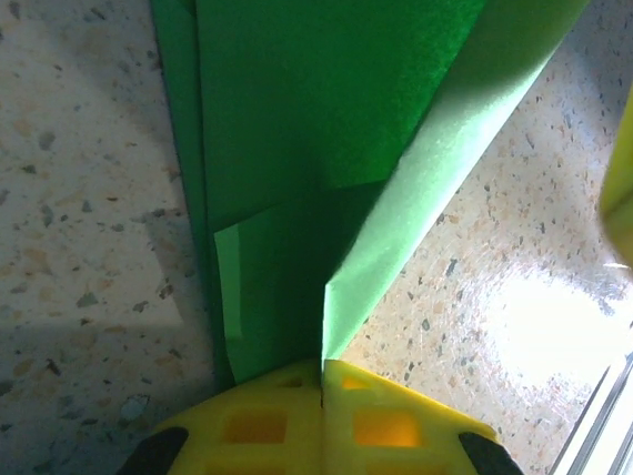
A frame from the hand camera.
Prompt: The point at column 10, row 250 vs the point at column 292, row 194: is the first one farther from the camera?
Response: No

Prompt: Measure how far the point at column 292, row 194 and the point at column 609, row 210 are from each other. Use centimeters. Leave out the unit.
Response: 5.4

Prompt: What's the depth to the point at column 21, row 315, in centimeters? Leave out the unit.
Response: 6.5

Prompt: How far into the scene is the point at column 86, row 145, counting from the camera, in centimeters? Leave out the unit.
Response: 6.9

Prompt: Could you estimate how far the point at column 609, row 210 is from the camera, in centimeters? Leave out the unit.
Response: 6.5

